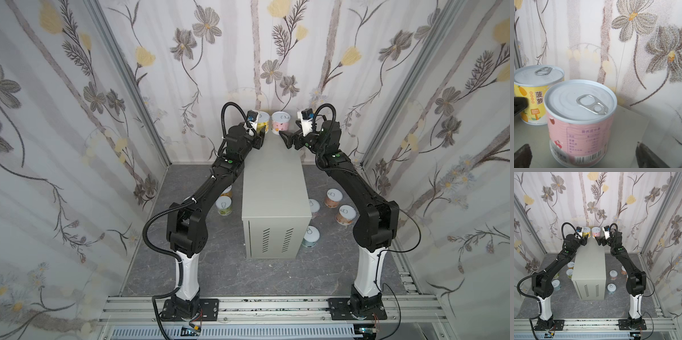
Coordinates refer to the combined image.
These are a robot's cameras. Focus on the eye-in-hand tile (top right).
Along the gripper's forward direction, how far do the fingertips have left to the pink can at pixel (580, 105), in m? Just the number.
0.025
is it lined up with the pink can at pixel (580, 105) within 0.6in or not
nope
